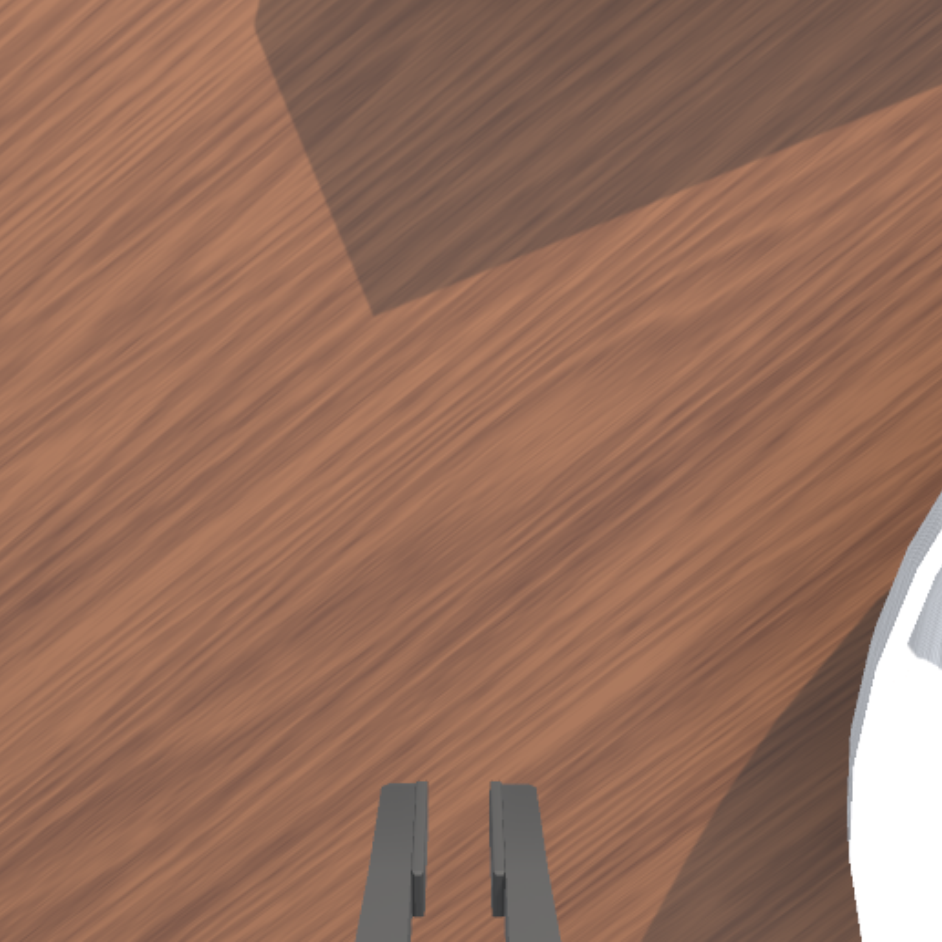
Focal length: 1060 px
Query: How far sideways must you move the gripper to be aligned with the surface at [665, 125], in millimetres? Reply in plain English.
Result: To line the gripper up with the surface at [665, 125], it needs to move 34 mm to the right.
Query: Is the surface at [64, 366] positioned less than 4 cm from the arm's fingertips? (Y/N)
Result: N
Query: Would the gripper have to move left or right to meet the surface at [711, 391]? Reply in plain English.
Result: Compared with the jaws, the surface at [711, 391] is off to the right.
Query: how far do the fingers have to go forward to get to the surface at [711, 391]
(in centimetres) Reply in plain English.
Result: In the pointing direction, the distance still to close between the jaws and the surface at [711, 391] is 5.4 cm.
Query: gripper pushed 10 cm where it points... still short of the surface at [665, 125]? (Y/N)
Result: N
